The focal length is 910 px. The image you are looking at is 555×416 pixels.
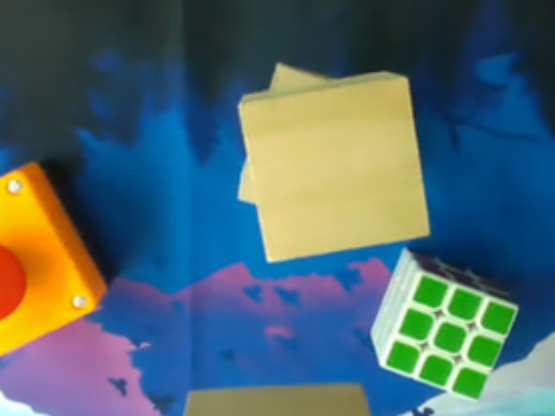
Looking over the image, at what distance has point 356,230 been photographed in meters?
0.326

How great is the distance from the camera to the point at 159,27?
48.6cm

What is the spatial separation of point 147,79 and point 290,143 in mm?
192

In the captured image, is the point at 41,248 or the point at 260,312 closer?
the point at 41,248

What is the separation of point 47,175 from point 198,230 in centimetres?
8.7

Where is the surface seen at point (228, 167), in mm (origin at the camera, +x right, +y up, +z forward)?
(-27, 22, 499)

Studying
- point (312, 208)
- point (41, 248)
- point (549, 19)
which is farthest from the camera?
point (549, 19)

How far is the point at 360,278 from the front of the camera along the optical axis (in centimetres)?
51.0

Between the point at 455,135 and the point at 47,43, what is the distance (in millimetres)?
226

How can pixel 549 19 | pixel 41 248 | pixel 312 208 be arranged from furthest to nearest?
pixel 549 19 > pixel 41 248 > pixel 312 208

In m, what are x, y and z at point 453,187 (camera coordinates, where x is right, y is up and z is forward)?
(0.097, 0.011, 0.501)

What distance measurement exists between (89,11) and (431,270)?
0.226 meters

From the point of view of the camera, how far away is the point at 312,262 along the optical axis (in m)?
0.509

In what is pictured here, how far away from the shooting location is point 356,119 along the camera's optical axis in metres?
0.319

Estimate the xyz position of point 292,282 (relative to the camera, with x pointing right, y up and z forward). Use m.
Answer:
(0.009, -0.042, 0.511)

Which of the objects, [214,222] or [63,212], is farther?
[214,222]

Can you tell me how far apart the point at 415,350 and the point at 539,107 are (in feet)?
0.492

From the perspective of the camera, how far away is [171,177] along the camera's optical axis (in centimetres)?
50.0

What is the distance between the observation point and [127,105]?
19.41 inches

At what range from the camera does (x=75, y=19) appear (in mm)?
485

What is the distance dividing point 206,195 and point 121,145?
53 millimetres

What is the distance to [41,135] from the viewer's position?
0.496 m
